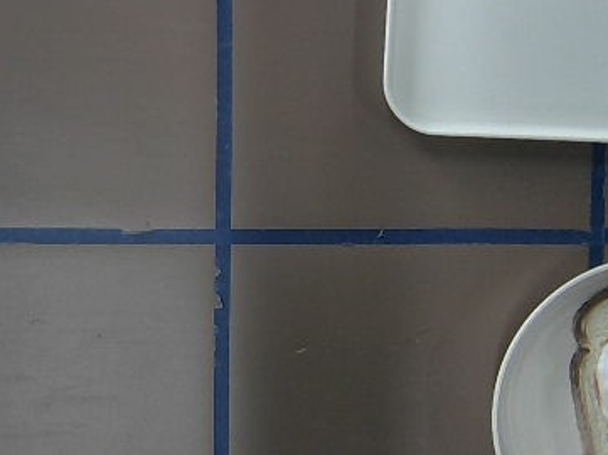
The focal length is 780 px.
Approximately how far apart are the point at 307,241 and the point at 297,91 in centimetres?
9.5

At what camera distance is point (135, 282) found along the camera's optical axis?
49.0 cm

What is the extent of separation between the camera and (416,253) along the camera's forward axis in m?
0.509

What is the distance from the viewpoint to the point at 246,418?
1.658 feet

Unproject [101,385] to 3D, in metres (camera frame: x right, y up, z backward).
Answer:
(-0.129, -0.101, -0.494)

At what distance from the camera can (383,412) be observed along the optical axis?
20.27 inches

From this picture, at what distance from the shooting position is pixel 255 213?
1.624ft

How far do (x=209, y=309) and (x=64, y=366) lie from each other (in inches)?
3.92

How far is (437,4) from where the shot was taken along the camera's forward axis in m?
0.494

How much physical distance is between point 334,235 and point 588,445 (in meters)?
0.207

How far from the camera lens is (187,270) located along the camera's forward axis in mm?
494

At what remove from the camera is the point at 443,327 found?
51.5cm

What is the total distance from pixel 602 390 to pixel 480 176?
151 millimetres

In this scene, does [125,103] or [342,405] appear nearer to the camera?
[125,103]

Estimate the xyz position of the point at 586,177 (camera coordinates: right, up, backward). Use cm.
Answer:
(18.0, 3.2, -51.7)

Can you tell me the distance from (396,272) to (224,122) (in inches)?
5.73

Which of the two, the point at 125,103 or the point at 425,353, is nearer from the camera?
the point at 125,103

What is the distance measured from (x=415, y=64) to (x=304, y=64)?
70mm

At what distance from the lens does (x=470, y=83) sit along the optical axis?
501 mm

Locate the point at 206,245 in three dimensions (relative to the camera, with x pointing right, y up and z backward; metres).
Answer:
(-0.062, -0.011, -0.493)
